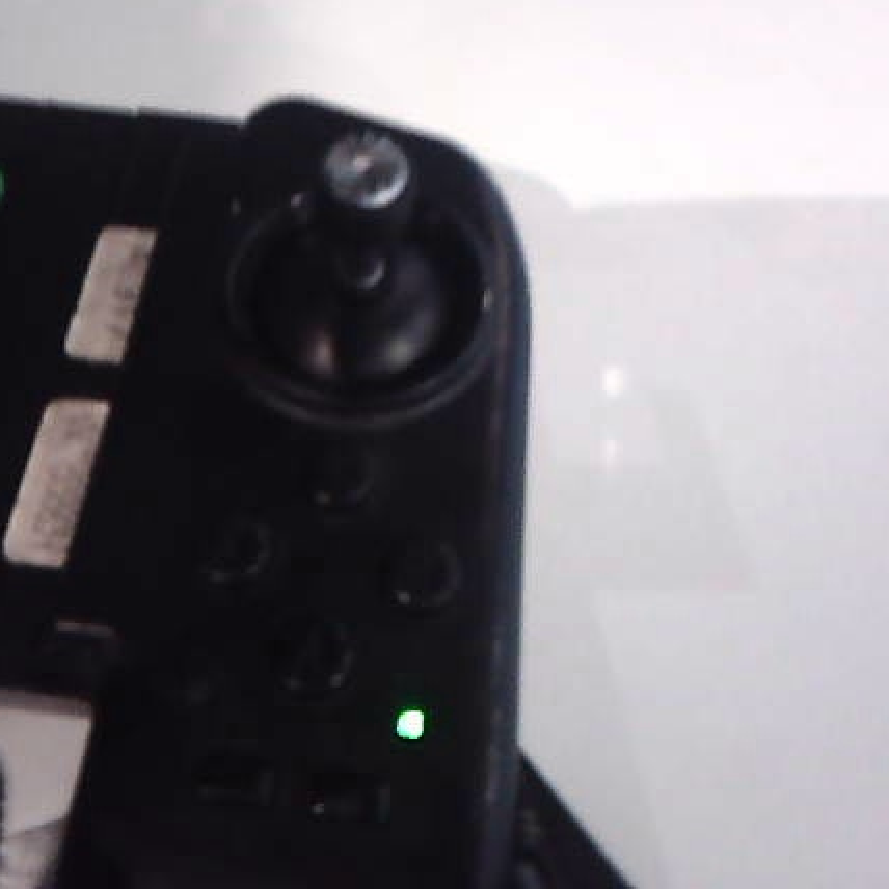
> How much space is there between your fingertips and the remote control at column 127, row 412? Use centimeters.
From the fingertips, the distance to the remote control at column 127, row 412 comes to 3.7 centimetres.
